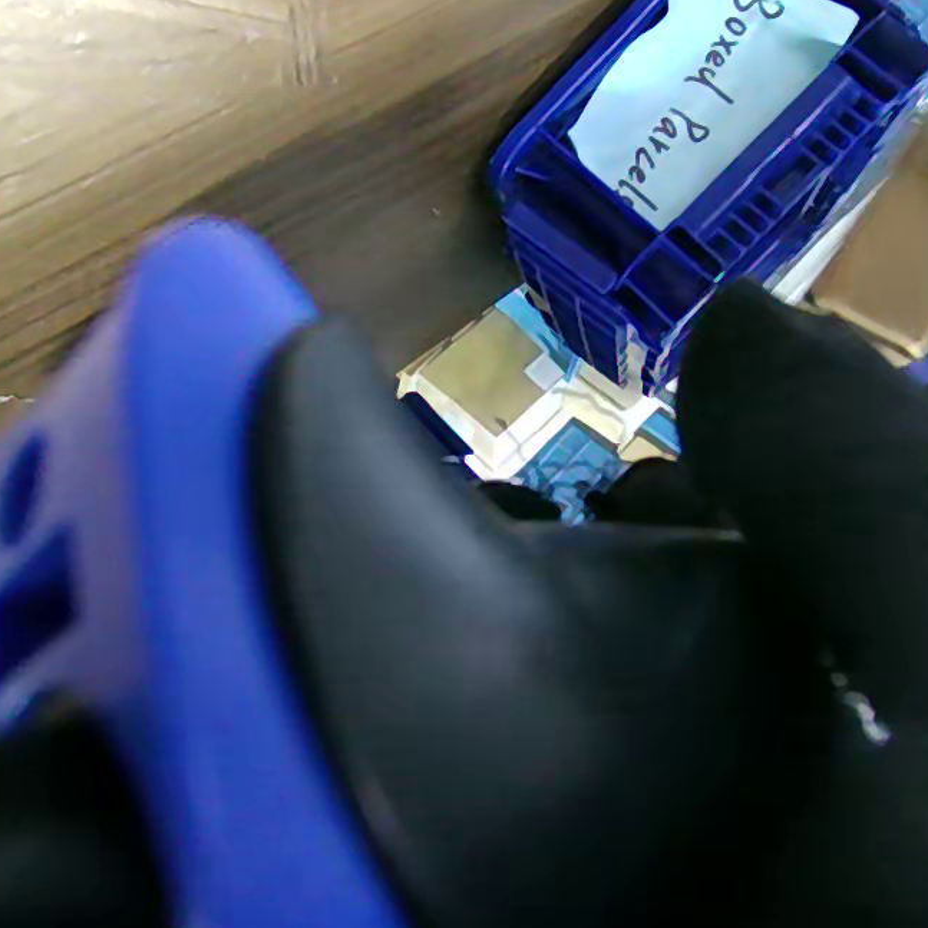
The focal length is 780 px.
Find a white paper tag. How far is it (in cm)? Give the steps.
Position in the image: (700, 83)
Endpoints: (631, 45), (766, 126)
Size in the image = √((766 − 631)² + (126 − 45)²) = 157 px
Actual size ≈ 8.1 cm
Depth = focal length × actual size ÷ size in the image = 780 × 8.1 ÷ 157 = 40.2 cm
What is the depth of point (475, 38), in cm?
34.9
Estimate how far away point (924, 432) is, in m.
0.068
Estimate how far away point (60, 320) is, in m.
0.288
